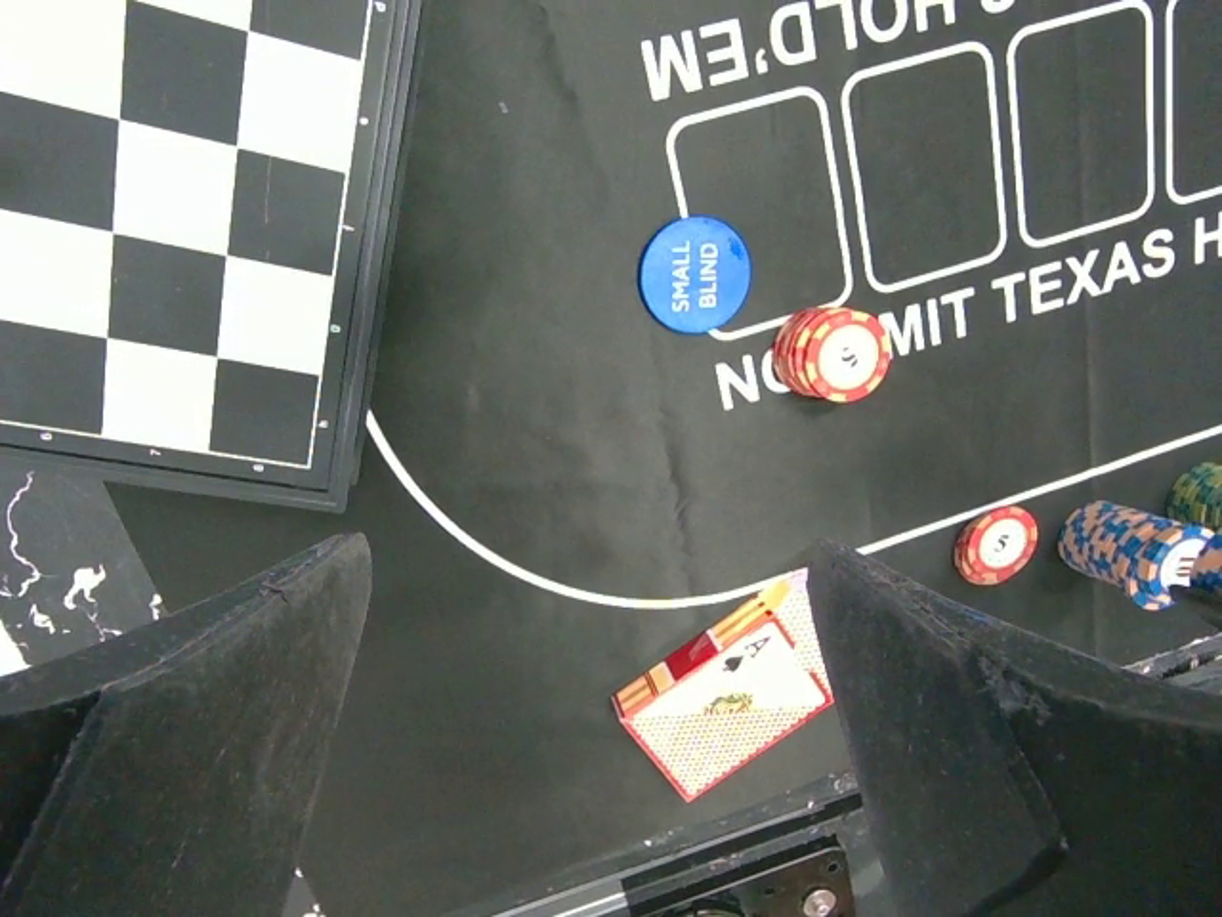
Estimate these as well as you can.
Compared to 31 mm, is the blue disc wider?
Yes

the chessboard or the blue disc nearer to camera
chessboard

